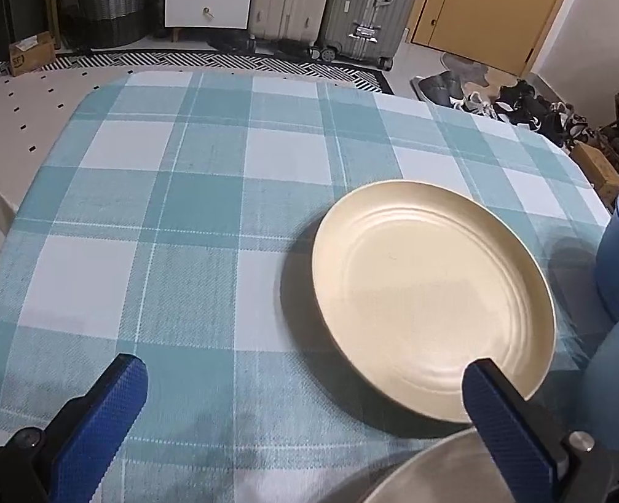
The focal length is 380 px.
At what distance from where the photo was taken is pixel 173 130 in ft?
1.225

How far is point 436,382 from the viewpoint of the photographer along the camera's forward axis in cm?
25.6

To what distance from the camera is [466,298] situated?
0.311 meters

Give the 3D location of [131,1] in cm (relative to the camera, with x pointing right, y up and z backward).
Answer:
(-83.3, 117.7, -134.3)

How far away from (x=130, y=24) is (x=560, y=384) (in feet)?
6.621

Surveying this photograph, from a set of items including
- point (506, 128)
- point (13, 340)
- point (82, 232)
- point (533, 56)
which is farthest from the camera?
point (533, 56)

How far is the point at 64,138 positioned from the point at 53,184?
0.076 m

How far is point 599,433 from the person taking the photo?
19.7 cm

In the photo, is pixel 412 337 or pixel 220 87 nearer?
pixel 412 337

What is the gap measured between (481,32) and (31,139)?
8.717 feet

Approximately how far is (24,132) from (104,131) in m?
1.137

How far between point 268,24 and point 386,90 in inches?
24.21

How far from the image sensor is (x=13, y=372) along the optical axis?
0.634ft

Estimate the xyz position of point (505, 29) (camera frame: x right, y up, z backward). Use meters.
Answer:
(1.382, 1.545, -2.042)

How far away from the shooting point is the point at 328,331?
0.243m

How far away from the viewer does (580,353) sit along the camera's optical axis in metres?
0.302

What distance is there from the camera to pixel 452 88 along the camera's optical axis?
62.17 inches

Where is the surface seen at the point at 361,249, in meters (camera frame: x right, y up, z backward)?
(0.043, 0.001, -0.316)

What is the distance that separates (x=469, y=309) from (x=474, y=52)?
2.617m

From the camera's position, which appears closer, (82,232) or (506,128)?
(82,232)

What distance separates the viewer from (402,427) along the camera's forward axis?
236mm

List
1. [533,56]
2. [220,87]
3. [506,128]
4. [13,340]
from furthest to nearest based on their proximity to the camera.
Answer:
[533,56] → [506,128] → [220,87] → [13,340]

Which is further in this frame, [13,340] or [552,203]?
[552,203]
